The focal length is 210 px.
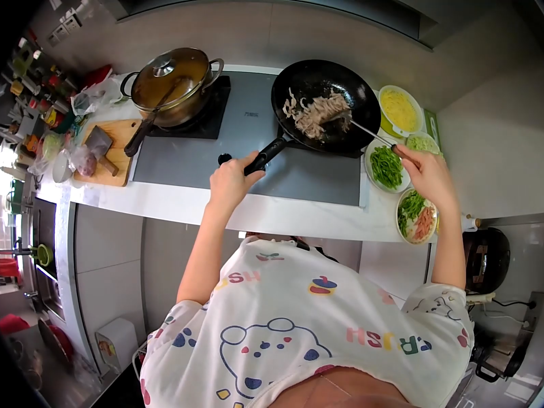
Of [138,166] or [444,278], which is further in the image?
[138,166]

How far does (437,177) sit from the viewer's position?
0.268m

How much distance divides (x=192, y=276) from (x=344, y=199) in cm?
48.7

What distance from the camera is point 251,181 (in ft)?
1.418

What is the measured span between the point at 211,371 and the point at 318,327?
0.446 ft

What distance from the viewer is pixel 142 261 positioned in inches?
53.43

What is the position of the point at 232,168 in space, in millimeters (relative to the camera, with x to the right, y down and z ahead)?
(-76, -68, 396)

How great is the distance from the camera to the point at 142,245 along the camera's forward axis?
137.3cm

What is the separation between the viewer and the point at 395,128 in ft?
1.925

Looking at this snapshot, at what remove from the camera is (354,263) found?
1.426 metres

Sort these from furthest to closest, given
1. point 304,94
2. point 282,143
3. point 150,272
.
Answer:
point 150,272, point 304,94, point 282,143

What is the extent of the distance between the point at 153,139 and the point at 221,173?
414 millimetres

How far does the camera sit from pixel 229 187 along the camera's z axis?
15.18 inches

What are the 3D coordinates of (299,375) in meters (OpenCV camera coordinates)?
(0.020, 0.157, 0.143)

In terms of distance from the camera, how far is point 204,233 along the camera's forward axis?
37.7 cm

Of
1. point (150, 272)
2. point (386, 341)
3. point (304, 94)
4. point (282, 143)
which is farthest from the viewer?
point (150, 272)

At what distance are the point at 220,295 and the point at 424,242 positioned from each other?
72.5 centimetres

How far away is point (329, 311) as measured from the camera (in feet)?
0.793

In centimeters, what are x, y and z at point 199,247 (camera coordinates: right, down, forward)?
(-13.9, 8.2, 37.7)

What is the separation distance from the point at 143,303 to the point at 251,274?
5.172 feet

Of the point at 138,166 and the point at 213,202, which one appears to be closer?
the point at 213,202

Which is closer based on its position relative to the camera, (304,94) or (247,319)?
(247,319)

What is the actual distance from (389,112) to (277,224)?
570mm
